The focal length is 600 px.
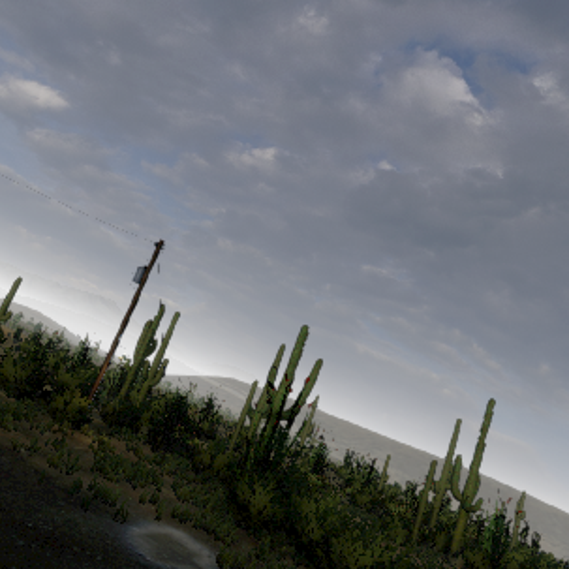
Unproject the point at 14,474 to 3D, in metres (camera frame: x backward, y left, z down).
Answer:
(-13.92, 6.17, 4.17)

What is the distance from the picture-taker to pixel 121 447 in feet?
80.7

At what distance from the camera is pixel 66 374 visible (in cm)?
2683

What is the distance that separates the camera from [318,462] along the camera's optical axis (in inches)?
2418

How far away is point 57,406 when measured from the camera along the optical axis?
74.1ft

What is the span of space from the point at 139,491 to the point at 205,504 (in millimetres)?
2992

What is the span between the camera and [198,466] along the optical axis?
84.8ft

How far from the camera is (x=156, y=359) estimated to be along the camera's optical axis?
37.7m

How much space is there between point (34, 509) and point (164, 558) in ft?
9.36

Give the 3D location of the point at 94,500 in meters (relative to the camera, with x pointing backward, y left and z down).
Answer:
(-15.08, 4.64, 5.04)

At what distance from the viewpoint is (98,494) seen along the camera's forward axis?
15098 millimetres

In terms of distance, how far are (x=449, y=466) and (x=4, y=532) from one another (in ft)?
194

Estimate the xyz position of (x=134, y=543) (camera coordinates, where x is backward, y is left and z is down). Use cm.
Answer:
(-1308, 317, 517)

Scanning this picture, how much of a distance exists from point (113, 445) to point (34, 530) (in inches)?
491

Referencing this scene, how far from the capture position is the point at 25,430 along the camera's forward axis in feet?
64.4

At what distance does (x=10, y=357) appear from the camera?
2348 centimetres

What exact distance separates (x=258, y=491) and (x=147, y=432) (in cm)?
998
